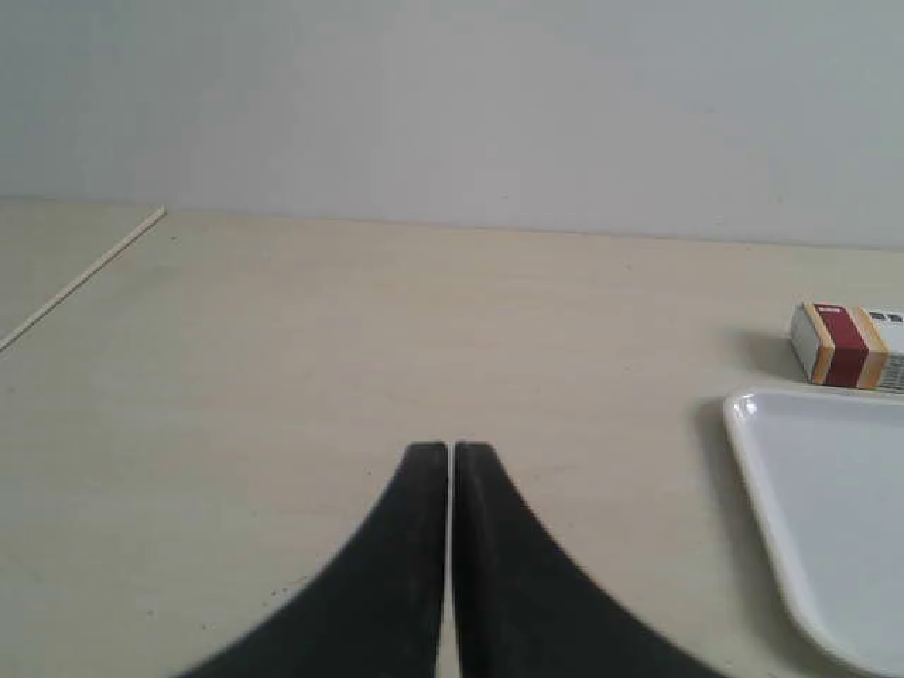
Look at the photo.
Query: How far ahead along the tool axis is the box seen at (849, 346) from the TCP? Give it in mm. Digits only.
Result: 313
Query: to reach the box seen at (849, 346) do the jaws go right? Return a boolean.
Result: true
